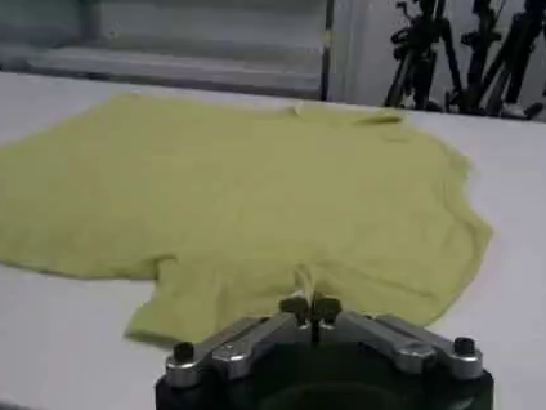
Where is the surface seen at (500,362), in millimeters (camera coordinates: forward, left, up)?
(259, -145, -100)

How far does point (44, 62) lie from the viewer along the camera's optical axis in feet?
3.542

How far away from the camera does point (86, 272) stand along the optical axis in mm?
329

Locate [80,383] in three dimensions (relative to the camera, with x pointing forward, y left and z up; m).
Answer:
(0.244, 0.108, -0.101)

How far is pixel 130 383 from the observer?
0.805 ft

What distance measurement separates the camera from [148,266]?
0.338 m

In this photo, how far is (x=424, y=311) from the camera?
296mm

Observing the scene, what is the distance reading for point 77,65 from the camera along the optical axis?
3.499ft

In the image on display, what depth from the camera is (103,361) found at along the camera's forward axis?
258 mm

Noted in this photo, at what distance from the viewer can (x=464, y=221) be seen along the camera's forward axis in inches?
15.80

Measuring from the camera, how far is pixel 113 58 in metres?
1.059
